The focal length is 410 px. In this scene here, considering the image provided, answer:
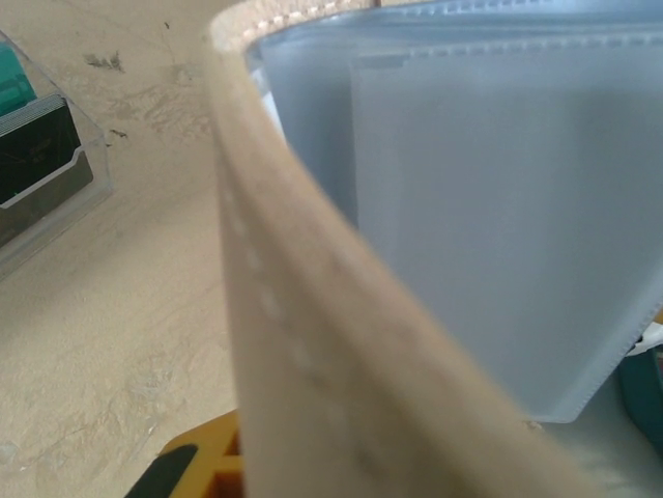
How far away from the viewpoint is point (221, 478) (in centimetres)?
5.8

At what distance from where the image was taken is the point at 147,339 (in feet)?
0.843

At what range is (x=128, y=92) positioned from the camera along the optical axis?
0.338m

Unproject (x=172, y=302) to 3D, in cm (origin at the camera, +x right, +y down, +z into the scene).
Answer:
(-10.7, 3.9, 27.8)

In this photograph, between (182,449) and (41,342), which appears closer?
(182,449)

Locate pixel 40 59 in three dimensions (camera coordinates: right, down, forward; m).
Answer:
(-0.216, -0.141, 0.301)

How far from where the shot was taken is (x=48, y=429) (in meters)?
0.207

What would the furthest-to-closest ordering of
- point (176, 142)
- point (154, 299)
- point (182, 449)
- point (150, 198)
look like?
point (176, 142)
point (150, 198)
point (154, 299)
point (182, 449)

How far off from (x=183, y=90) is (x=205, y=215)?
0.445 ft

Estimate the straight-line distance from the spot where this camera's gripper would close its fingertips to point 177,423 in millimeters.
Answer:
193

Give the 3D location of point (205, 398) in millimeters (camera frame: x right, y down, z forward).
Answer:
(-80, 99, 263)

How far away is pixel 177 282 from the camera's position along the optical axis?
0.288m

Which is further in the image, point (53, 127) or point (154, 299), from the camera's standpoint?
point (154, 299)

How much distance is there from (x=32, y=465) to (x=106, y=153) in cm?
19.8

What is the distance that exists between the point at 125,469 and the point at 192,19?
430 millimetres

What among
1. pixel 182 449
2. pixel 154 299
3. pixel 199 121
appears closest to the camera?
pixel 182 449

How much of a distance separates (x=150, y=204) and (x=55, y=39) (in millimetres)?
157

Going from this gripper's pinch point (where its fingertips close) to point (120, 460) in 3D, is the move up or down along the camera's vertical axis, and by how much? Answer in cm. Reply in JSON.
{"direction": "down", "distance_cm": 8.3}

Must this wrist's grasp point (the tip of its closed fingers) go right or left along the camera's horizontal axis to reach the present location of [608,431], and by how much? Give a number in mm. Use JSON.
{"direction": "right", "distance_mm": 411}

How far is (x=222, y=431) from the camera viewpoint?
68mm

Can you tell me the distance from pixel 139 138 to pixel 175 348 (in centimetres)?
17.2

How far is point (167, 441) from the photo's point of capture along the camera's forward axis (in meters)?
0.238

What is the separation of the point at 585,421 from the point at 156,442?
1.886 ft

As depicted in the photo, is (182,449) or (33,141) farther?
(33,141)

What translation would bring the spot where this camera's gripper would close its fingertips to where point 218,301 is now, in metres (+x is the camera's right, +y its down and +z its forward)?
(-0.082, 0.007, 0.206)

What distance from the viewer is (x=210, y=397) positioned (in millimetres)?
265

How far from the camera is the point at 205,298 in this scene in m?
0.296
